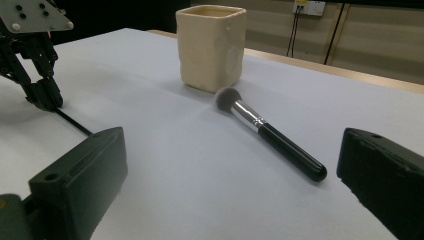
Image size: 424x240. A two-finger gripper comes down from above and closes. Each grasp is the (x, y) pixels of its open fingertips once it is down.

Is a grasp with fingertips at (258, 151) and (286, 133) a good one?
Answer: Yes

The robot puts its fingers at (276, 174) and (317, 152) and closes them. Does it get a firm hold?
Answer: No

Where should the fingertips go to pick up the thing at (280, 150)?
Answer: [[236, 135], [269, 117]]

